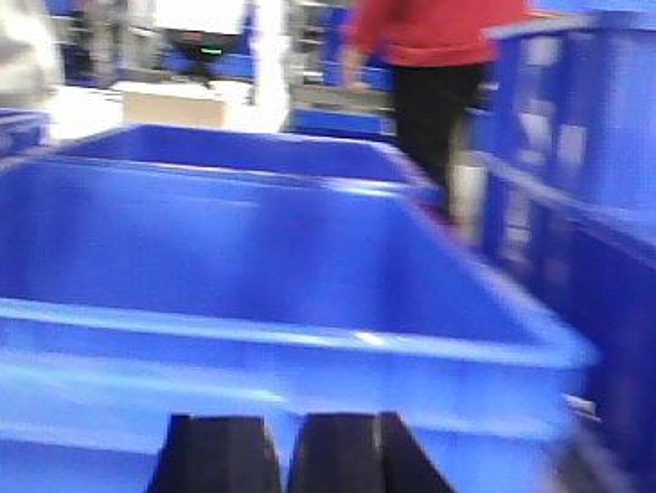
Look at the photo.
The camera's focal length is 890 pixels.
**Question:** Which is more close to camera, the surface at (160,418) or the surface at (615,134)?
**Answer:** surface at (160,418)

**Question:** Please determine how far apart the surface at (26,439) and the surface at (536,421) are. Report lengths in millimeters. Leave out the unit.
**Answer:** 190

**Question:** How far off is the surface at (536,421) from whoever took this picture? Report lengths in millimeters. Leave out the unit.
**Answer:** 348

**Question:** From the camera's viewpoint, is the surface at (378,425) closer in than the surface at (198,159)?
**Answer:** Yes

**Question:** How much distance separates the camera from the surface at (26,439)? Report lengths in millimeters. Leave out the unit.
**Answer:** 317

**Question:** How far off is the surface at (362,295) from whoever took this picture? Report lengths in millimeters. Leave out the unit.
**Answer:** 732

